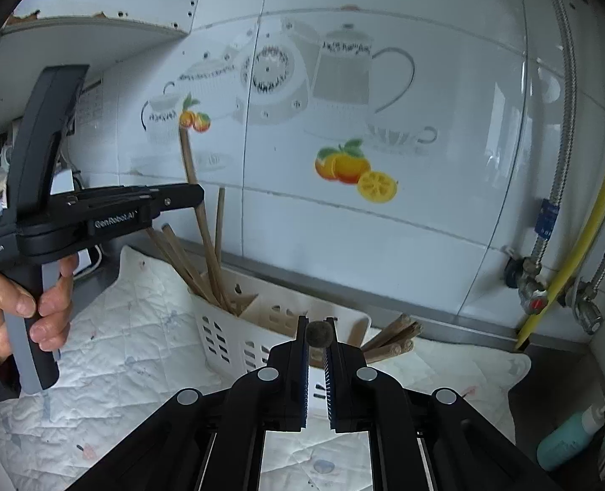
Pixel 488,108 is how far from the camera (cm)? The camera is 19.8 cm from pixel 488,108.
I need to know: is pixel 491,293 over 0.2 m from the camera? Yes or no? Yes.
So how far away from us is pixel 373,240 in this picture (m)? About 0.311 m.
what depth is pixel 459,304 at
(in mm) The camera is 300 mm from pixel 459,304.
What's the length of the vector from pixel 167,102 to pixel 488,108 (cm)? I get 44.3 cm.
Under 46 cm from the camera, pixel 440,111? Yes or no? Yes.
